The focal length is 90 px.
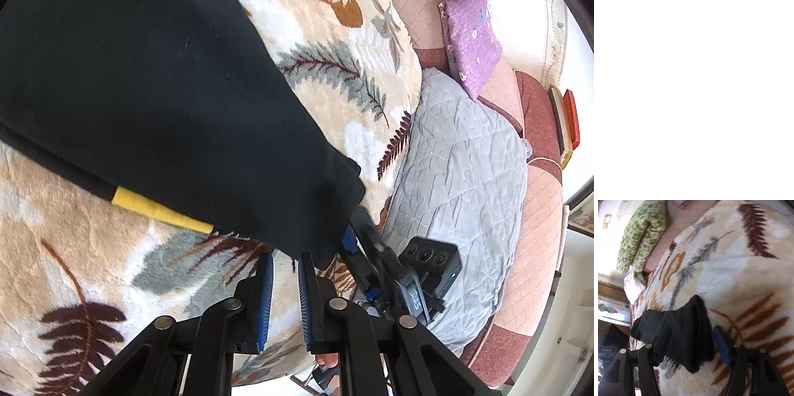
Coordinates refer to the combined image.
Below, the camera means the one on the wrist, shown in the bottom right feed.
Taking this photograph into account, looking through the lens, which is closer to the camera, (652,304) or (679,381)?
(679,381)

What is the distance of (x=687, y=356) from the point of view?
109mm

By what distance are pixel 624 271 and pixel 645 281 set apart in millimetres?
205

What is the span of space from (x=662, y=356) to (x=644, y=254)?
53.0 centimetres

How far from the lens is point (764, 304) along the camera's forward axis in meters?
0.077

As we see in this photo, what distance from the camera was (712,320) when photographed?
122mm

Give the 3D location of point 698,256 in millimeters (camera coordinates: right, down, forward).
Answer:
(6, -98, 202)

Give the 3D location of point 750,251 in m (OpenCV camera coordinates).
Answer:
(0.078, -0.068, 0.105)

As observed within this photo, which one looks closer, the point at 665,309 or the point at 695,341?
the point at 695,341

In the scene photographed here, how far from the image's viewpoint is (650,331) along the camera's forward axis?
0.931ft

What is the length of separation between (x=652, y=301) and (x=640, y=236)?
32.5 centimetres

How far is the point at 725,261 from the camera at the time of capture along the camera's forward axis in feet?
0.437

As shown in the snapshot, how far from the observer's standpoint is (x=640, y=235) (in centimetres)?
29.2

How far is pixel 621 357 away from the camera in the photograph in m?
0.047

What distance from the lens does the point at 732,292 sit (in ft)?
0.366

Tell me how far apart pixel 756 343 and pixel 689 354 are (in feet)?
0.281

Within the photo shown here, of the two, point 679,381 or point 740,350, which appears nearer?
point 740,350

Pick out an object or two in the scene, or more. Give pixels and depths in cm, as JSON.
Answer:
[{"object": "white cloth", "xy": [633, 284], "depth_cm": 61.8}, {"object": "pants", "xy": [689, 329], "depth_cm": 12.5}, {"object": "green patterned pillow", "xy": [640, 234], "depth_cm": 29.1}]
